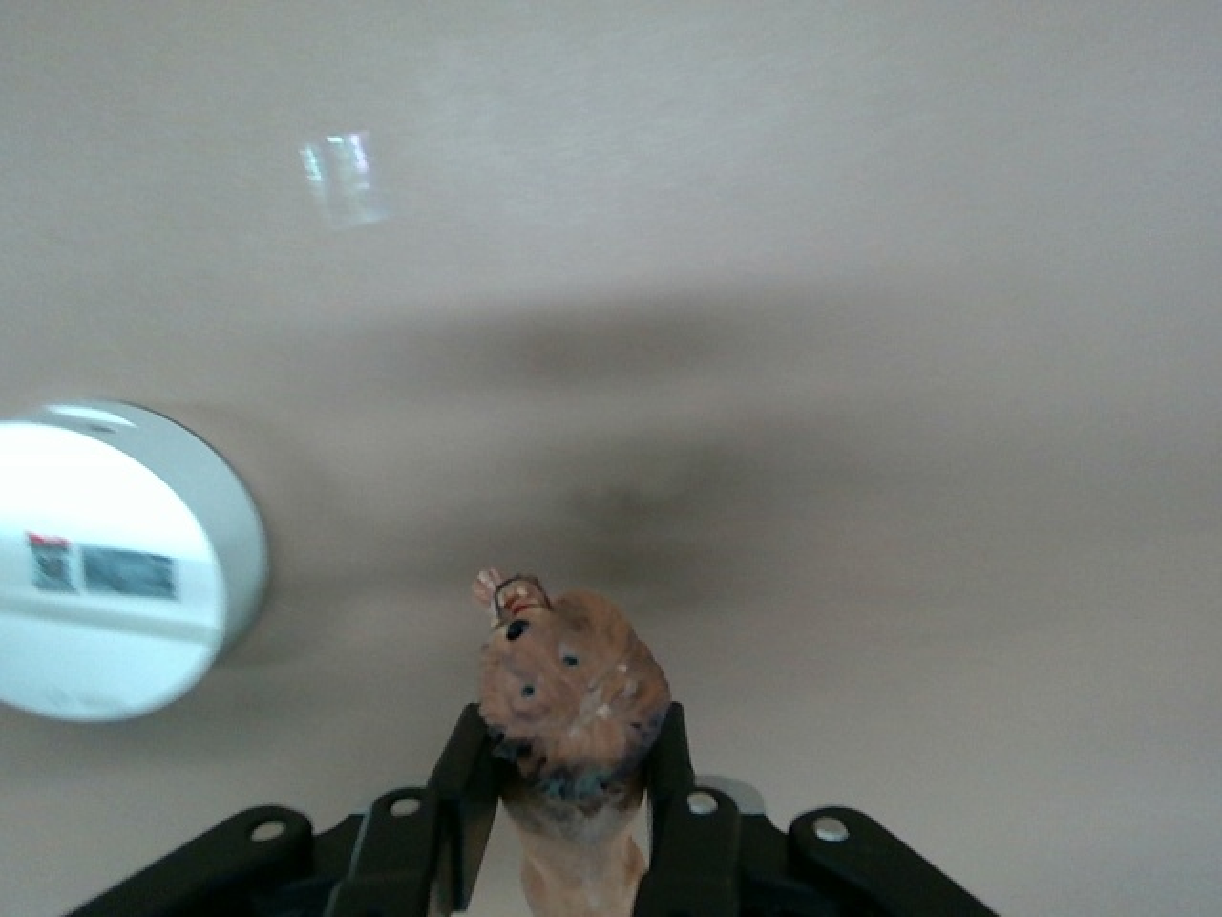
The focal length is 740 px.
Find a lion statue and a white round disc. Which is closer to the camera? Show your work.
Lion statue: pixel (573, 694), depth ≈ 12.8 cm
White round disc: pixel (117, 558), depth ≈ 27.2 cm
Depths: 12.8 < 27.2
Closer: lion statue
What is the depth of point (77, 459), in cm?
25.6
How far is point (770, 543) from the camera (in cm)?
30.8
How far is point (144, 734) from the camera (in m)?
0.33
